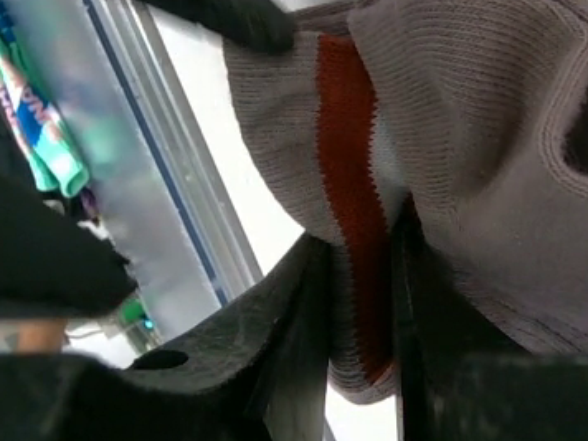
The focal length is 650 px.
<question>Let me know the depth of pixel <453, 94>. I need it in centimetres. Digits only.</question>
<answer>9.9</answer>
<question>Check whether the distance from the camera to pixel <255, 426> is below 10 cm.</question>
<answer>yes</answer>
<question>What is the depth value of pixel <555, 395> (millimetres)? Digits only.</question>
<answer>32</answer>
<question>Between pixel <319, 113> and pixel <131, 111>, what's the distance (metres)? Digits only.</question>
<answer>0.251</answer>
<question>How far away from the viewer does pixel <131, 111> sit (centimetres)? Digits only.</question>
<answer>35.4</answer>
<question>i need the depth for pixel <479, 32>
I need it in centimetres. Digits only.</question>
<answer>9.1</answer>
